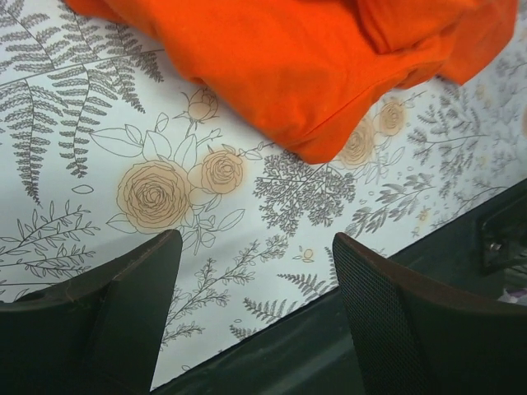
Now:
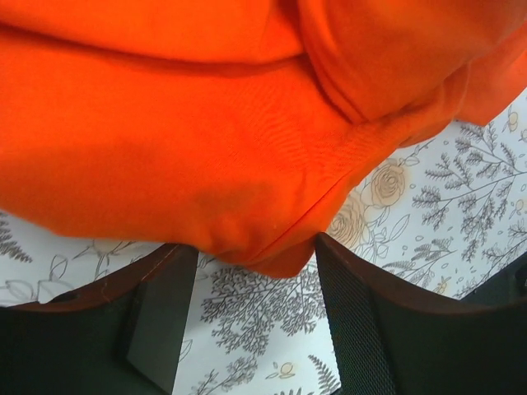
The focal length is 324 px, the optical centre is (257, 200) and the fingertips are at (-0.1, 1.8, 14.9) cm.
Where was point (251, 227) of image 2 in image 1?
[309, 107]
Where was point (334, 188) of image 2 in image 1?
[366, 91]
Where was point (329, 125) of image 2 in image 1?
[363, 48]
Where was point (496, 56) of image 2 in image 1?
[473, 30]
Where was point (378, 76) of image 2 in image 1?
[402, 13]
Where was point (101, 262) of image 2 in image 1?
[191, 127]
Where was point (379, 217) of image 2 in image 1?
[383, 143]
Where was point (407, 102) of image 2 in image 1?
[418, 39]
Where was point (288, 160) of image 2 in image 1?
[338, 62]
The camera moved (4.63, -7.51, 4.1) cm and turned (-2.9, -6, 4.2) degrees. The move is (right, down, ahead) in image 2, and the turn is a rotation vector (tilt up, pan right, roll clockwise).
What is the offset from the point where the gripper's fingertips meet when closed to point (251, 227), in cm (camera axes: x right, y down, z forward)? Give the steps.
Match in image 1: (309, 107)
Lens distortion: small
Corrected for the turn = (309, 107) rotated by (2.9, 6, -4.2) degrees = (338, 82)
Disparity in y = 82 − 227 = -145 px
Pixels from centre = 82 − 200 = -118 px
Depth = (focal length × move down − pixels from centre × move ahead) / disparity = (324 × (-7.51) − (-118) × 4.1) / (-145) = (-2433.24 − (-483.8)) / (-145) = -1949.44 / (-145) = 13.4 cm
Right of the camera = (x − centre x) × depth / focal length = (251 − 257) × 13.4 / 324 = -0.2 cm
Down from the camera = (y − centre y) × depth / focal length = (227 − 200) × 13.4 / 324 = 1.1 cm
From the fingertips = (right, down, depth) − fingertips = (-0.2, 1.1, 13.4) − (-0.1, 1.8, 14.9) = (-0.1, -0.7, -1.5) cm
If I closed now, would that point be between the fingertips? maybe
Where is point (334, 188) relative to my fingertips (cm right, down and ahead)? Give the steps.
Match in image 1: (366, 91)
Lens distortion: small
Corrected for the turn = (366, 91) rotated by (2.9, 6, -4.2) degrees = (398, 58)
Disparity in y = 58 − 188 = -130 px
Pixels from centre = 58 − 200 = -142 px
Depth = (focal length × move down − pixels from centre × move ahead) / disparity = (324 × (-7.51) − (-142) × 4.1) / (-130) = (-2433.24 − (-582.2)) / (-130) = -1851.04 / (-130) = 14.2 cm
Right of the camera = (x − centre x) × depth / focal length = (334 − 257) × 14.2 / 324 = 3.4 cm
Down from the camera = (y − centre y) × depth / focal length = (188 − 200) × 14.2 / 324 = -0.5 cm
From the fingertips = (right, down, depth) − fingertips = (3.4, -0.5, 14.2) − (-0.1, 1.8, 14.9) = (3.5, -2.3, -0.7) cm
If I closed now, would that point be between the fingertips? no
